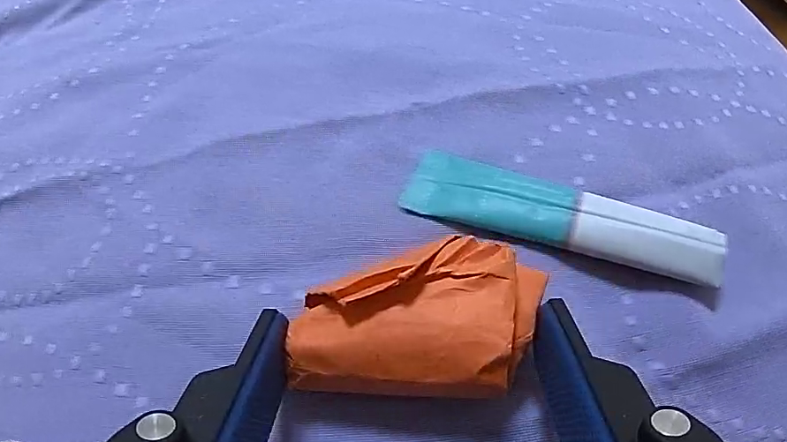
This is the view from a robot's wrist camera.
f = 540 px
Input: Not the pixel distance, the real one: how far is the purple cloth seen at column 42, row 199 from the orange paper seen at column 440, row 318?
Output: Close to 0.146 m.
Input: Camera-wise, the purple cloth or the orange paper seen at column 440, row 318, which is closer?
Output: The orange paper is in front.
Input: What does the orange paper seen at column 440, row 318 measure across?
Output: Probably around 0.032 m.
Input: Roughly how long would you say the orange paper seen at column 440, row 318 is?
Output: My estimate is 0.051 m.
